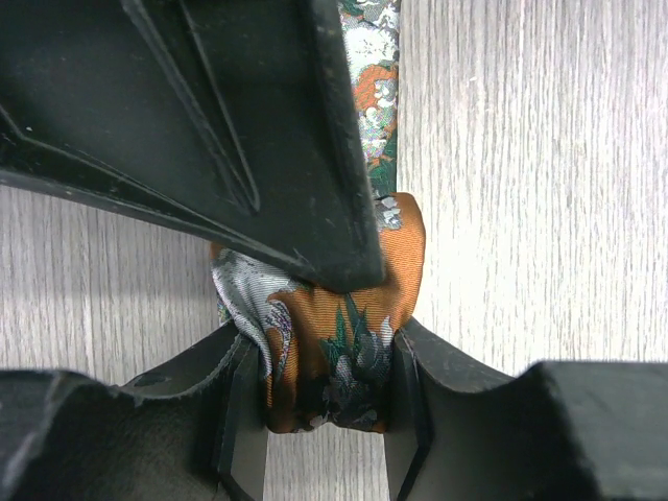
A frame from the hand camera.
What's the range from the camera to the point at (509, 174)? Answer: 15.8 cm
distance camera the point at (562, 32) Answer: 15.7 cm
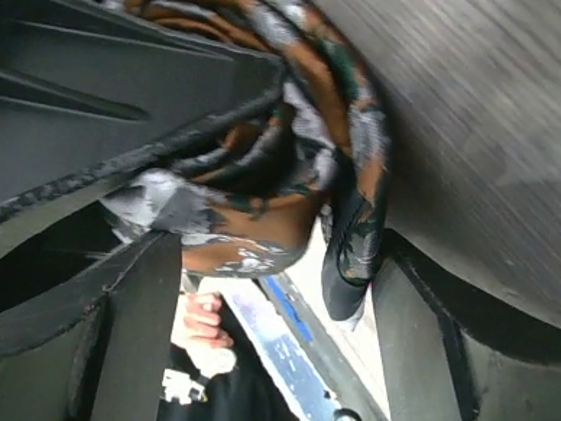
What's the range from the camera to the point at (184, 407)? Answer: 96.3 cm
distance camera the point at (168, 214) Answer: 13.3 cm
